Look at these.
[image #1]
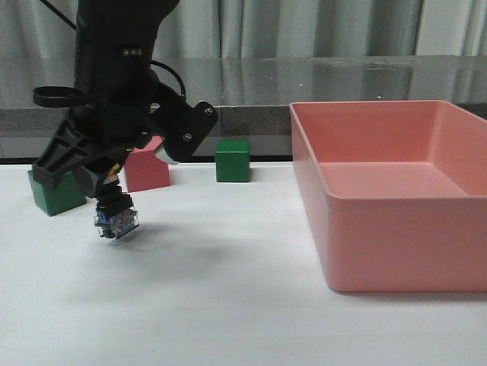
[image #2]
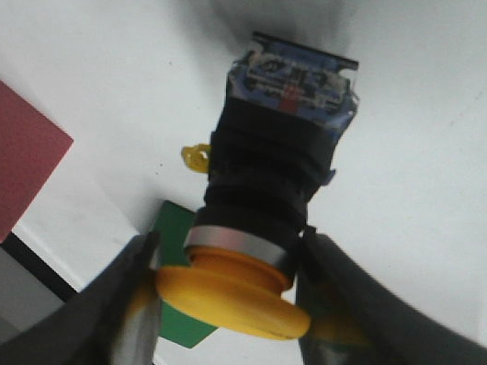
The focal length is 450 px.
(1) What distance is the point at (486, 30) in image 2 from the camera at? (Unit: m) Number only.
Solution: 0.130
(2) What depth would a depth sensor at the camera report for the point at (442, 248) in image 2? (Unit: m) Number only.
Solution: 0.206
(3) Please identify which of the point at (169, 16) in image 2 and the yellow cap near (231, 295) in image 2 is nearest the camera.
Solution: yellow cap near (231, 295) in image 2
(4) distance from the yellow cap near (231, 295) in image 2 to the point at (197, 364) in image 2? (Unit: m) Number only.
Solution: 0.359
